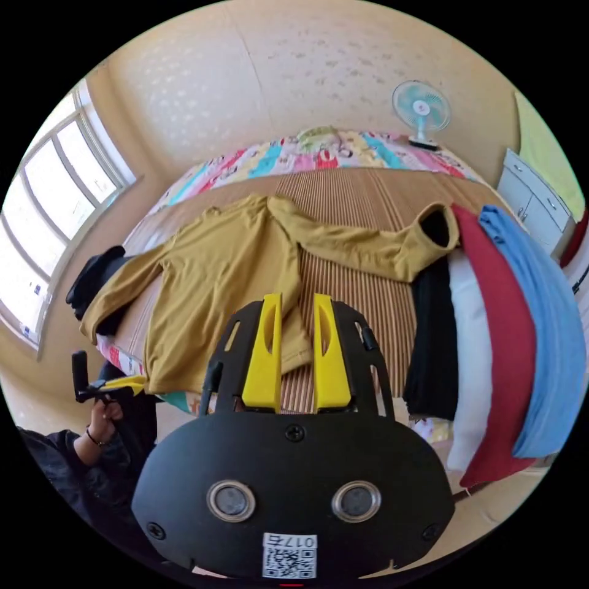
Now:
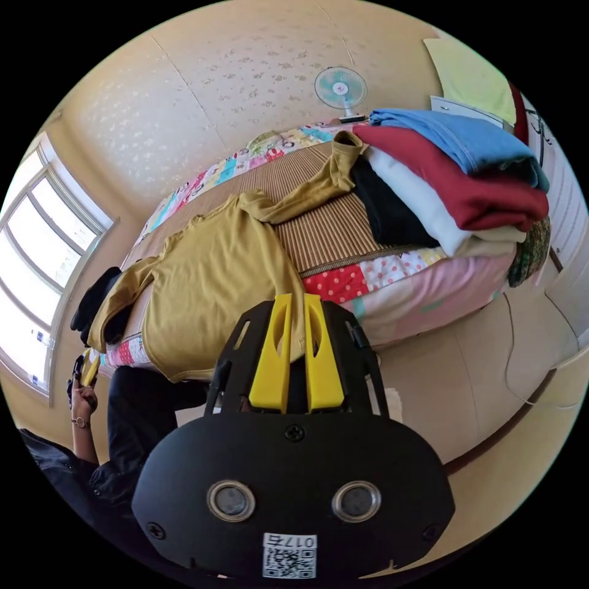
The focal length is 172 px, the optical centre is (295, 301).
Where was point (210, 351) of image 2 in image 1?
hidden
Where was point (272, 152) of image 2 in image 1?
[324, 155]
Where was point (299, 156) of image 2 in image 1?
[356, 180]
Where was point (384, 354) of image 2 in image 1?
hidden
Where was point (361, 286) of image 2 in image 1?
hidden
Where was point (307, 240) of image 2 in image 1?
hidden
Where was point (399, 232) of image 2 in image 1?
[431, 412]
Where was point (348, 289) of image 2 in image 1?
hidden
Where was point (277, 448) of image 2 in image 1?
on the gripper
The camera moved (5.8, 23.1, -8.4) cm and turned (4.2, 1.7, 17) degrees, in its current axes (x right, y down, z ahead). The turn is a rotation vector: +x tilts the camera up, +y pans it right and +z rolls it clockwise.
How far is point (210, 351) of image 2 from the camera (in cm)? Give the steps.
In image 1: hidden, so can't triangulate
Estimated depth: about 34.1 cm
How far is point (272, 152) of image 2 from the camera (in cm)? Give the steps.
In image 1: (324, 155)
Lens distortion: too large to triangulate
Estimated depth: about 88.1 cm
